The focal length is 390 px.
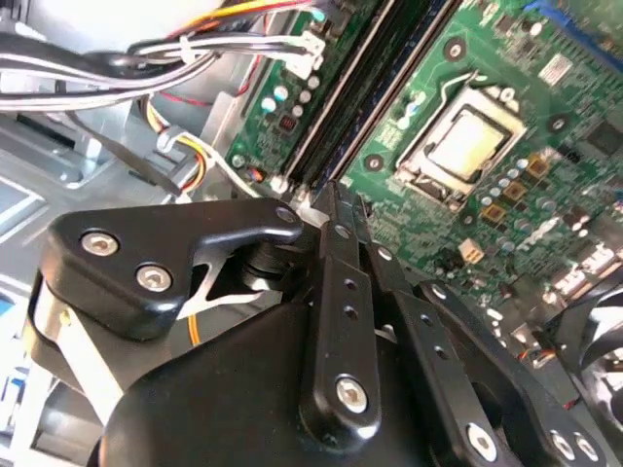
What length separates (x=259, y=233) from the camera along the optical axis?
0.105m

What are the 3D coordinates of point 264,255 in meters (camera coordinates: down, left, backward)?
(0.007, 0.013, -0.112)

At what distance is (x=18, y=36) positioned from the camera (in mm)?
148

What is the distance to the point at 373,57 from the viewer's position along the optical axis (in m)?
0.204

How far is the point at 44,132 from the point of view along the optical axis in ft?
0.794

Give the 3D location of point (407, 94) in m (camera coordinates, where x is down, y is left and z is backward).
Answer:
(-0.077, -0.055, -0.219)

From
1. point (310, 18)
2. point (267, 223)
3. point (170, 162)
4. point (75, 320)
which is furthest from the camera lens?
point (170, 162)

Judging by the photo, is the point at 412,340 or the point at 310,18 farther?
the point at 310,18

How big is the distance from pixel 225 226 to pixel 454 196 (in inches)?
7.23

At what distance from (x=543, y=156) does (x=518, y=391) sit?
18.8 cm

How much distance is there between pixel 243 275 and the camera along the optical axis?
0.115 m

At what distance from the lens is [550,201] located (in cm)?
24.6

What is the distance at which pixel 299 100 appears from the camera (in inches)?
8.52

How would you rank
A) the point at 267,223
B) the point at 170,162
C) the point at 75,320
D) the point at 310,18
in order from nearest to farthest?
the point at 75,320, the point at 267,223, the point at 310,18, the point at 170,162

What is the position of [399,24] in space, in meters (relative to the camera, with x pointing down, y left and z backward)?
(-0.105, -0.046, -0.195)

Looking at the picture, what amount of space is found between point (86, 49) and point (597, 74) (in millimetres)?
292

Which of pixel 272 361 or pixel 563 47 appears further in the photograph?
pixel 563 47

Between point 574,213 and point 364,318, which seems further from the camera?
point 574,213

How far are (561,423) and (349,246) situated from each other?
67 mm

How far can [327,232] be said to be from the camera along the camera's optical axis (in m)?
0.120

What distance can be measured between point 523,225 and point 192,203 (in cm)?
23.1

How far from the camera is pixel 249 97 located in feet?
0.750

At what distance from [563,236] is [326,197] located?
0.638 ft
